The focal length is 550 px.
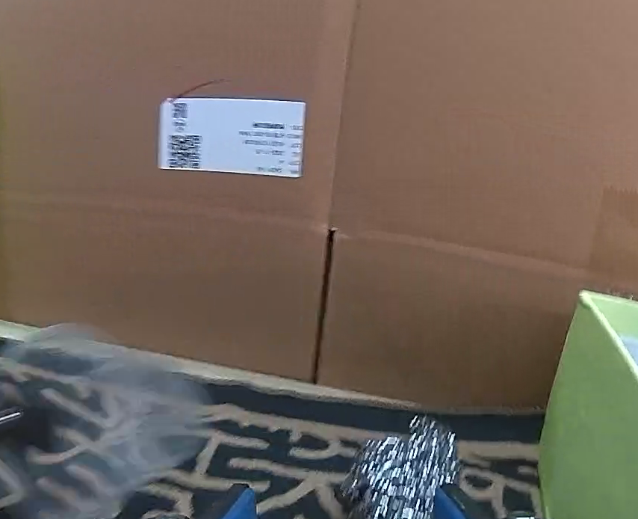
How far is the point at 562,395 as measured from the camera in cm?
24.1

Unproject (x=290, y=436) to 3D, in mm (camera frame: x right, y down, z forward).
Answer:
(-14, 87, 264)

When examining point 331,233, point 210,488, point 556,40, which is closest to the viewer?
point 210,488

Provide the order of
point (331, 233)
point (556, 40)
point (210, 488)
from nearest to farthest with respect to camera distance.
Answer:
point (210, 488) → point (556, 40) → point (331, 233)

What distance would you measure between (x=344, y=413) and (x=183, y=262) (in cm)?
12.7

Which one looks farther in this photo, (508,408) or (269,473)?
(508,408)

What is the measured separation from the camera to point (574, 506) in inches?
7.42

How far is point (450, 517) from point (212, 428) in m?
0.18

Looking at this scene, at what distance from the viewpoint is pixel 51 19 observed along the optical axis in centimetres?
29.2

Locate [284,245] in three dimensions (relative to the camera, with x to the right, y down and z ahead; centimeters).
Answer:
(-1.9, -0.8, 30.7)

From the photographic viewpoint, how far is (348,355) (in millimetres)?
320

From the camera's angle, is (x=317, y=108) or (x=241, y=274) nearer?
(x=317, y=108)

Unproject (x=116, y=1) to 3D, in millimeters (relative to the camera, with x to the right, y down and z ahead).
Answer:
(-115, -153, 282)

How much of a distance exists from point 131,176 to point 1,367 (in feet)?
0.45

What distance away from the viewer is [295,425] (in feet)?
0.90

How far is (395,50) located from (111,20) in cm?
16.1

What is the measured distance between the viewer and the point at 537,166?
272 mm

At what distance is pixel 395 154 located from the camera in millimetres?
283

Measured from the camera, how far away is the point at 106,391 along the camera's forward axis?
0.28 m

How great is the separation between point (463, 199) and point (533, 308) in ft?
0.24

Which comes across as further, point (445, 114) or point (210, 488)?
point (445, 114)

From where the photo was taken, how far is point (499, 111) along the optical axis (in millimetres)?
268

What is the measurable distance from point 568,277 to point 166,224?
0.23 m
